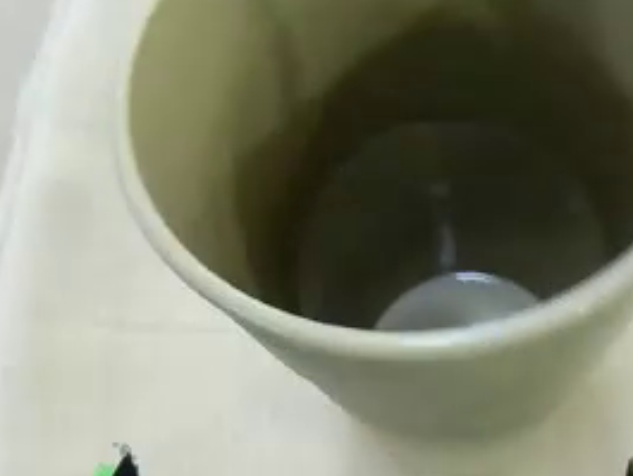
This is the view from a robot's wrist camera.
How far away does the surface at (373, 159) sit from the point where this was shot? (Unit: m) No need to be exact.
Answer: 0.20 m.
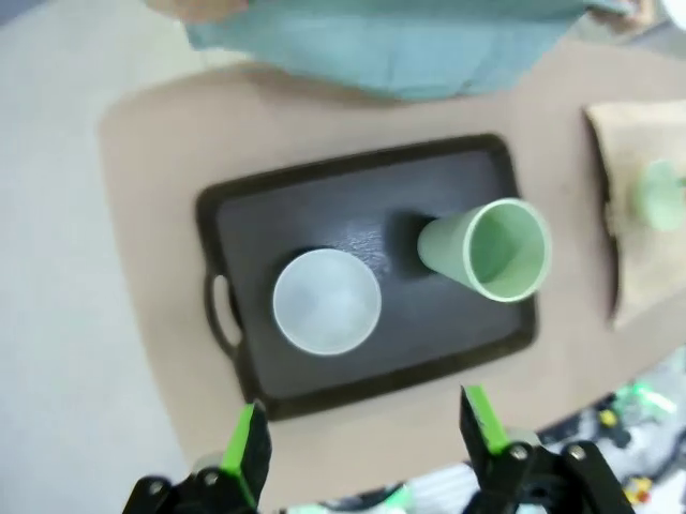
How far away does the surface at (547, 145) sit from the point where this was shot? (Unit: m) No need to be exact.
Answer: 0.48 m.
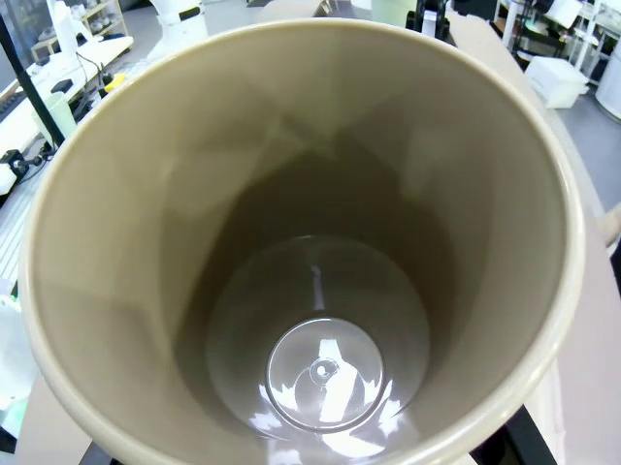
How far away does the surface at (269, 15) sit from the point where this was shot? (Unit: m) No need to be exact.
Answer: 0.71 m.
